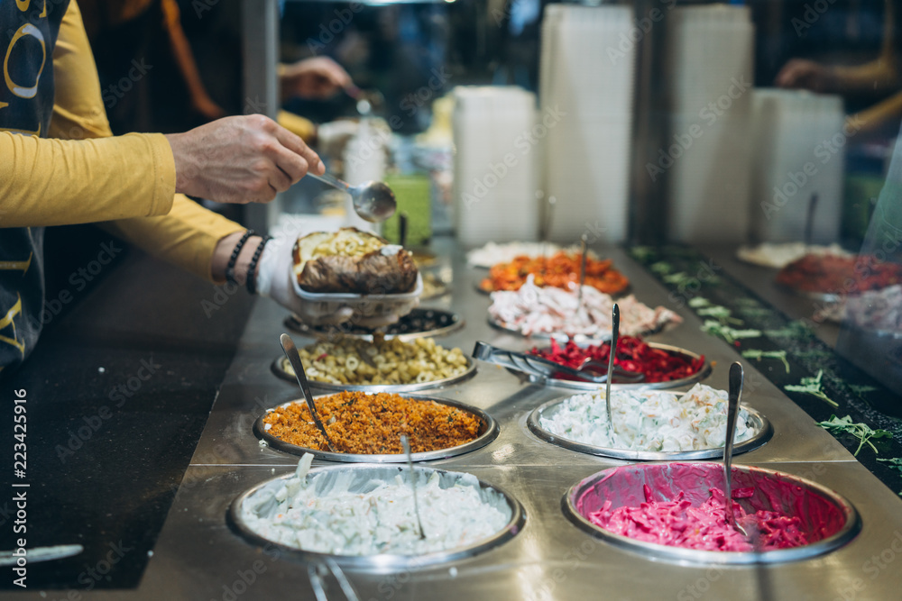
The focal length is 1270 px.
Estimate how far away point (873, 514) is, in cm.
100.4
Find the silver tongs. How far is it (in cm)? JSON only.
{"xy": [545, 365], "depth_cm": 131.7}
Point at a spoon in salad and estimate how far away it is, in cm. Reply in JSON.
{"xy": [729, 441], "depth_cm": 103.3}
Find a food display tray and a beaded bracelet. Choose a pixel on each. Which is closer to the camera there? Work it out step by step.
Food display tray: at (382, 560), depth ~ 92.7 cm
Beaded bracelet: at (254, 266), depth ~ 141.9 cm
Comparison: 92.7 < 141.9
Closer: food display tray
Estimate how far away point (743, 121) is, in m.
1.884
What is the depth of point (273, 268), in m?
1.404
